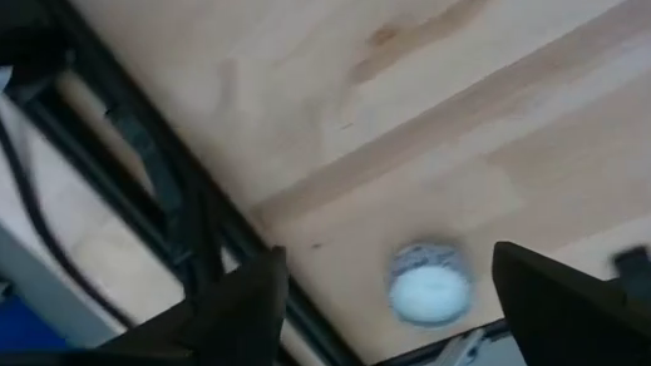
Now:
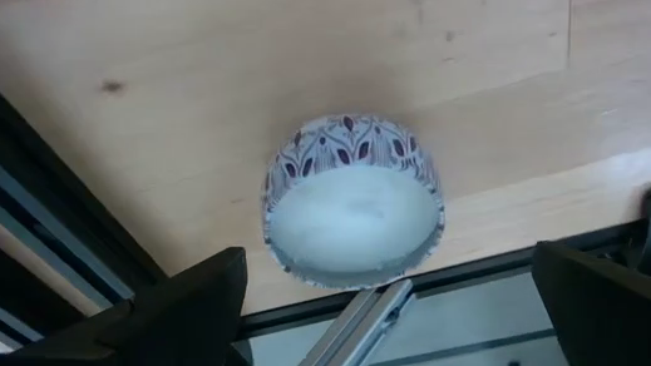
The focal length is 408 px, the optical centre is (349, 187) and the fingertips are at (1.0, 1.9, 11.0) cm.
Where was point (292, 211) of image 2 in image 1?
[399, 291]
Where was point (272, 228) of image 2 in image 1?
[392, 300]
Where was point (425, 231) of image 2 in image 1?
[462, 297]
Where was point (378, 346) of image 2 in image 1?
out of view
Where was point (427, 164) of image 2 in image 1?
[457, 263]
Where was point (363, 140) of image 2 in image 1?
[424, 256]
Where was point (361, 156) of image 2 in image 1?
[425, 263]
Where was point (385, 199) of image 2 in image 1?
[441, 281]
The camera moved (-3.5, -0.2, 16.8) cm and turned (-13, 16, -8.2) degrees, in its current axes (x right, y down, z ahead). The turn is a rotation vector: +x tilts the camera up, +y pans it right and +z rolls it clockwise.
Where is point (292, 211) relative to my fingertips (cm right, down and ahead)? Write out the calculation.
Same point in image 1: (399, 291)
Lens distortion: small, but the shift is too small to rely on once the turn is undone
Depth by eye ≈ 13.1 cm
Right of the camera = (x − centre x) × depth ÷ focal length = (292 − 349) × 13.1 ÷ 408 = -1.8 cm
Down from the camera = (y − centre y) × depth ÷ focal length = (211 − 187) × 13.1 ÷ 408 = 0.8 cm
From the fingertips = (right, down, depth) − fingertips = (-1.8, 0.8, 13.1) − (1.0, 1.9, 11.0) = (-2.8, -1.1, 2.1) cm
Between the fingers? no
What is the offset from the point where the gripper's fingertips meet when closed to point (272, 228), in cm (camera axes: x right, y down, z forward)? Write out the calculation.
Same point in image 1: (392, 300)
Lens distortion: small
Corrected for the turn = (392, 300) rotated by (13, -16, 8.2) degrees = (268, 202)
Disparity in y = 202 − 228 = -26 px
Pixels from centre = 202 − 187 = 15 px
Depth = (focal length × move down − pixels from centre × move ahead) ÷ disparity = (408 × (-0.2) − 15 × 16.8) ÷ (-26) = (-81.6 − 252) ÷ (-26) = -333.6 ÷ (-26) = 12.8 cm
Right of the camera = (x − centre x) × depth ÷ focal length = (272 − 349) × 12.8 ÷ 408 = -2.4 cm
Down from the camera = (y − centre y) × depth ÷ focal length = (228 − 187) × 12.8 ÷ 408 = 1.3 cm
From the fingertips = (right, down, depth) − fingertips = (-2.4, 1.3, 12.8) − (1.0, 1.9, 11.0) = (-3.4, -0.6, 1.8) cm
Between the fingers? no
